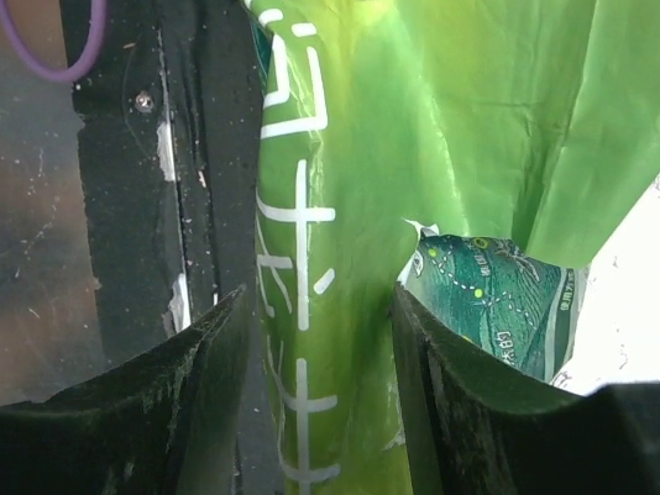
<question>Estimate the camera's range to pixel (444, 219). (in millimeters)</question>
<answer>around 148 millimeters</answer>
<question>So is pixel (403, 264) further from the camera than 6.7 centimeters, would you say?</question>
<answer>yes</answer>
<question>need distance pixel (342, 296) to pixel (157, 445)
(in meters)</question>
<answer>around 0.064 meters</answer>
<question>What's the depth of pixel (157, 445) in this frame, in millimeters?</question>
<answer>around 75 millimeters</answer>
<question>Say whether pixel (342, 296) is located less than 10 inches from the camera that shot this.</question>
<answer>yes</answer>
